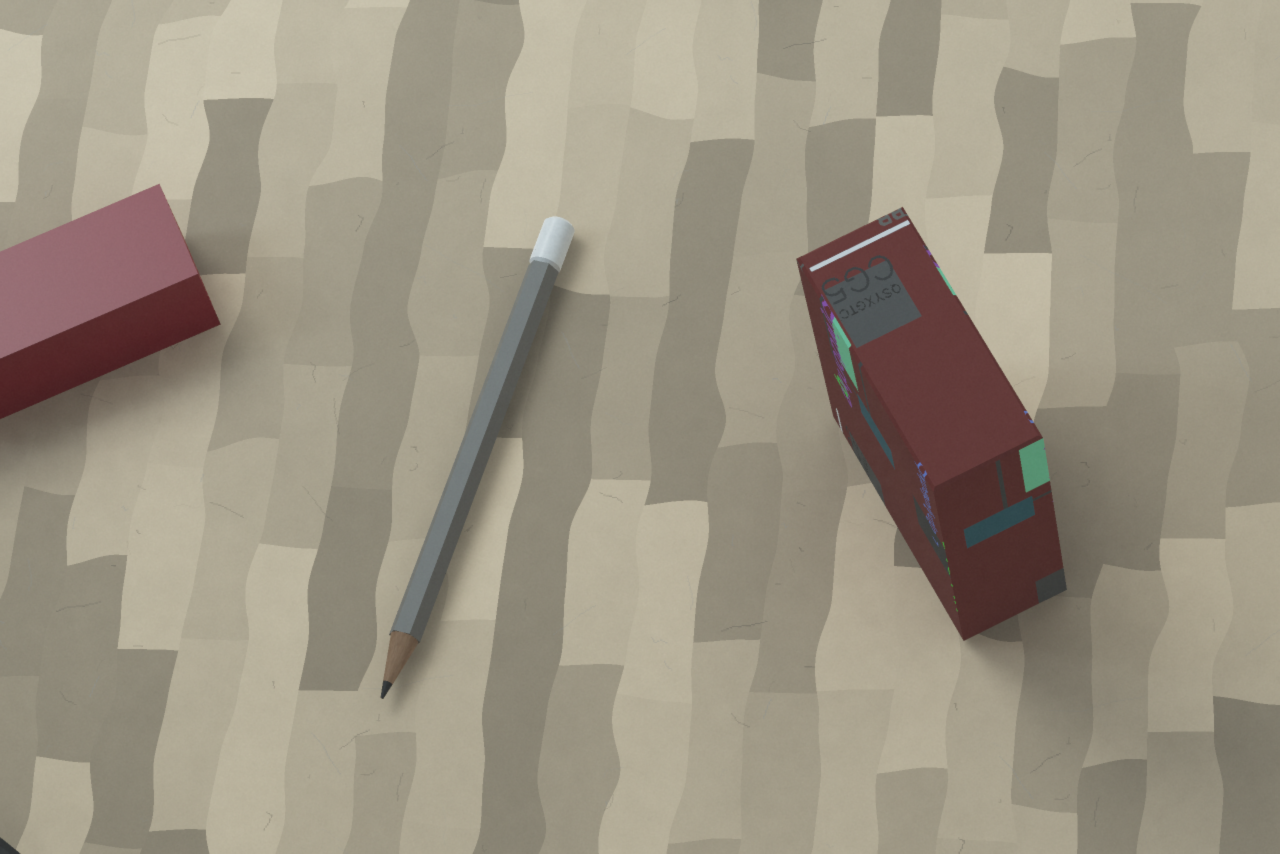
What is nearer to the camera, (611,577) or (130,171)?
(611,577)

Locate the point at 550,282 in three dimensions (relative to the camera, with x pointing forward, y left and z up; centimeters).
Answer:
(121.3, 2.3, 3.7)

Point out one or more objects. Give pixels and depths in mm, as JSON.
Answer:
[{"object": "box", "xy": [934, 423], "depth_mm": 1092}]

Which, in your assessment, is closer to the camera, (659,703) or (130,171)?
(659,703)

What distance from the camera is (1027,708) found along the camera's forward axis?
3.746ft

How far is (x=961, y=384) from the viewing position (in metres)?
1.096

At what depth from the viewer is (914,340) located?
1103mm

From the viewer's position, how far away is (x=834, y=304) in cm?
111.1

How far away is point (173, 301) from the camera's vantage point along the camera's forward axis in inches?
47.70

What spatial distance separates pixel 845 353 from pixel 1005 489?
2.02 inches

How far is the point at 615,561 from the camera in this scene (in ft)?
3.864

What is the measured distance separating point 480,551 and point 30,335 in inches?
5.10

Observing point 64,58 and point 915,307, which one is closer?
point 915,307

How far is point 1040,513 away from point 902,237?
7.3 centimetres

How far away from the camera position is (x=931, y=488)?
1085 millimetres

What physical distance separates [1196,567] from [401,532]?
200mm

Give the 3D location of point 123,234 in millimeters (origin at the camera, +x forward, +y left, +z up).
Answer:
(1215, 133, 50)

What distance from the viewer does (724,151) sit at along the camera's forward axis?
1.231m
